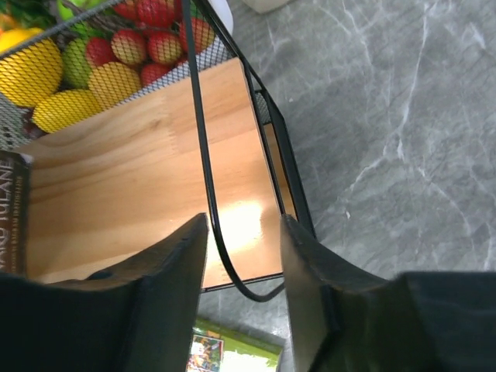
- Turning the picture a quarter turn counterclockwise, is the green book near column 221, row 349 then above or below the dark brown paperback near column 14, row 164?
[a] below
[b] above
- b
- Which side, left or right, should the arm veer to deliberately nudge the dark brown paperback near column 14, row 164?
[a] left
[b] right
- a
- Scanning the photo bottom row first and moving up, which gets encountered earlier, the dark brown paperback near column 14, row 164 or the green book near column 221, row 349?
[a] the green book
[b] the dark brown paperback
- a
